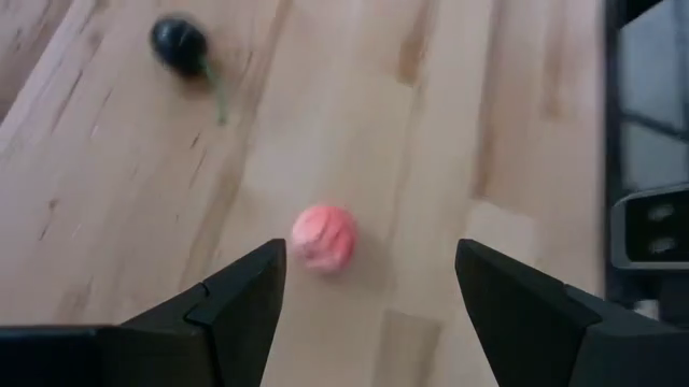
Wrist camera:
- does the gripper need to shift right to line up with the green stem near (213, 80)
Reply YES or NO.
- NO
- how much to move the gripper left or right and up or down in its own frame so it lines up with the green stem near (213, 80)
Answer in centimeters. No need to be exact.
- 8 cm to the left, then 5 cm up
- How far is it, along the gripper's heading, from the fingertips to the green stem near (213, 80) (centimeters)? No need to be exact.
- 9 cm
